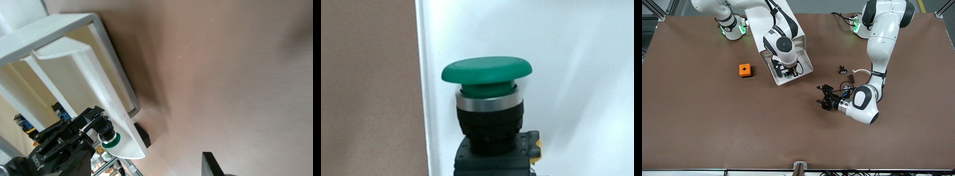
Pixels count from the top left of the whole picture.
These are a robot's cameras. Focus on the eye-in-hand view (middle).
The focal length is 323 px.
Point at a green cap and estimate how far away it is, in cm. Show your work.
Position in the image: (488, 70)
Endpoints: (444, 79), (525, 76)
Apparent size = √((525 − 444)² + (79 − 76)²) = 81 px
True size ≈ 3.5 cm
Depth = focal length × true size ÷ apparent size = 323 × 3.5 ÷ 81 = 14.0 cm
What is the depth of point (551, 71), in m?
0.185
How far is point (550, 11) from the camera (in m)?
0.177
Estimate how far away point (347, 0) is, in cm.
23.9
